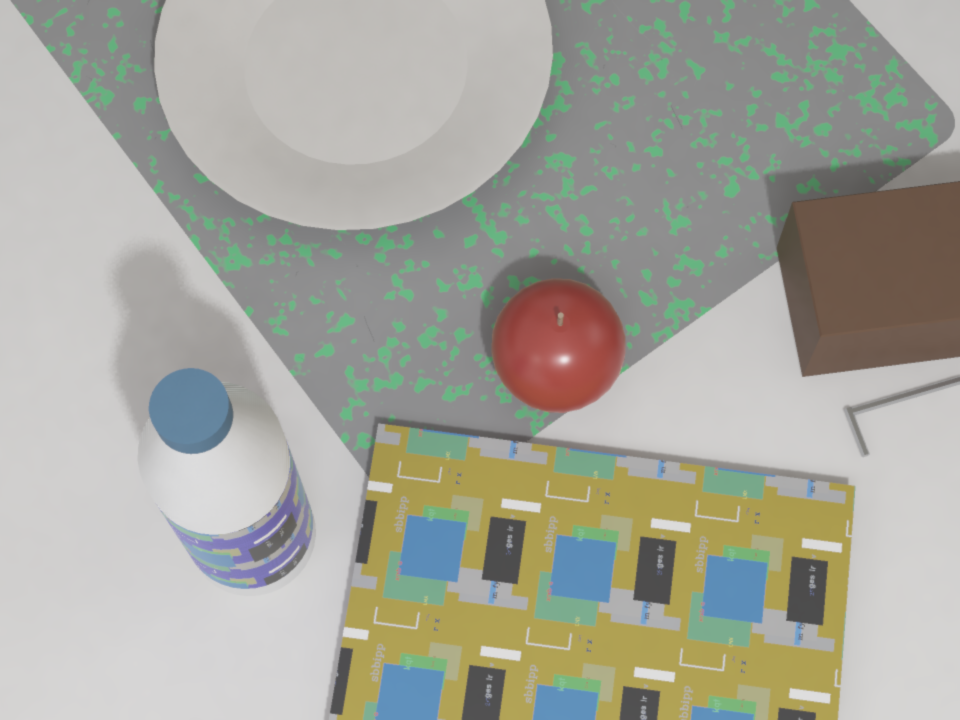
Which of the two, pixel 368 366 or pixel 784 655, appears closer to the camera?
pixel 784 655

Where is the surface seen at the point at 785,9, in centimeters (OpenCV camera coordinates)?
(15.8, -18.2, 96.6)

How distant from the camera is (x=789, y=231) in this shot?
883 millimetres

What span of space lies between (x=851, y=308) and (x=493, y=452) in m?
0.178

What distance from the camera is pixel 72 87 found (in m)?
0.956

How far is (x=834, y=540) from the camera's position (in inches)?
33.73

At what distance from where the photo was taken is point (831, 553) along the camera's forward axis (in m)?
0.855

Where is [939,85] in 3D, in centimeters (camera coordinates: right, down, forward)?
(23.4, -14.0, 95.0)

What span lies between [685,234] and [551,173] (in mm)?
74

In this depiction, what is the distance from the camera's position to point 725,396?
0.895 meters

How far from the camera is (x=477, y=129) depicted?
3.057 feet

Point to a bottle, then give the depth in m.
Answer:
[226,482], 0.726 m

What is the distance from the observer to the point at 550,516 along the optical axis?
33.94 inches

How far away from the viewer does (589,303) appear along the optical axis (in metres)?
0.853

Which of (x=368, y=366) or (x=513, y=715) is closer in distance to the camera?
(x=513, y=715)

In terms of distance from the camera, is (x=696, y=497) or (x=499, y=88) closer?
(x=696, y=497)

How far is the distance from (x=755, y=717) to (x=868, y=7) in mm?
377

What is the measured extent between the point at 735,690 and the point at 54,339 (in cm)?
36.6
